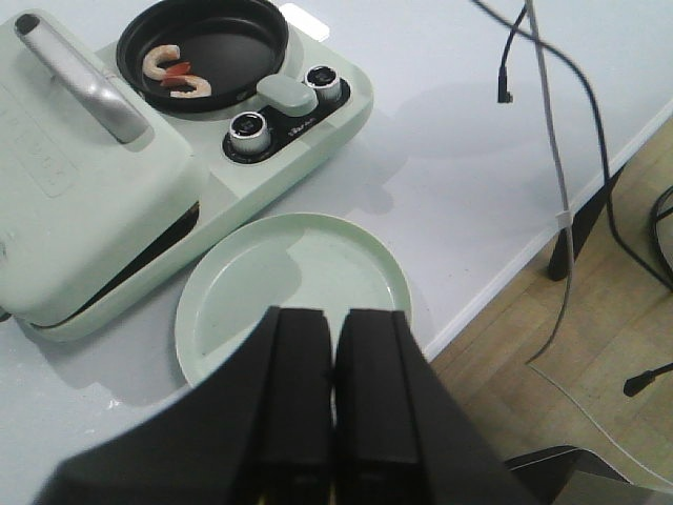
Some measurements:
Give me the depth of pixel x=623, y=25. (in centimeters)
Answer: About 59.3 cm.
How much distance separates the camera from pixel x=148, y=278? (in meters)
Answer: About 0.391 m.
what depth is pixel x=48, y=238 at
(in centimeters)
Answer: About 34.6 cm.
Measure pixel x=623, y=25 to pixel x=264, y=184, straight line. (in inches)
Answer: About 18.3 in.
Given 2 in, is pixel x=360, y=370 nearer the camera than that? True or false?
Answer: False.
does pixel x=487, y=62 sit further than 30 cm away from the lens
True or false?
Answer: True.
